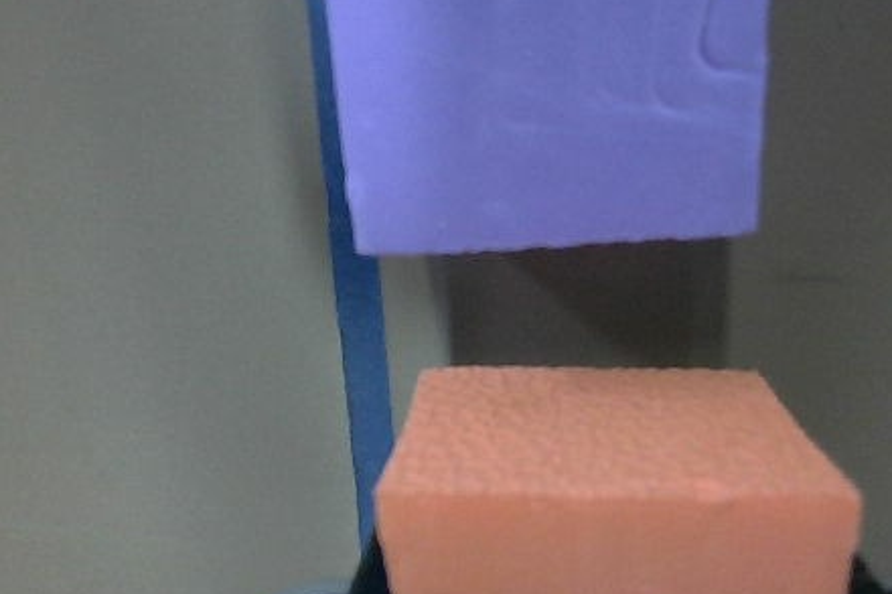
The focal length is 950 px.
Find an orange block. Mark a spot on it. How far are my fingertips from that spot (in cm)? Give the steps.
Where the fingertips would meet: pixel (599, 523), depth: about 15.9 cm
Orange block: pixel (621, 548), depth: about 11.8 cm
Ahead = object depth - fingertip depth = 11.8 - 15.9 = -4.1 cm
Right of the fingertips: about 0.0 cm
Down from the fingertips: about -0.7 cm
Straight-line distance = sqrt(ahead^2 + right^2 + down^2) = sqrt((-4.1)^2 + 0.0^2 + (-0.7)^2) = 4.2 cm
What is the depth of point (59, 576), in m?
0.225
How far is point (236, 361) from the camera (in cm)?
20.8
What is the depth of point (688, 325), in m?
0.203
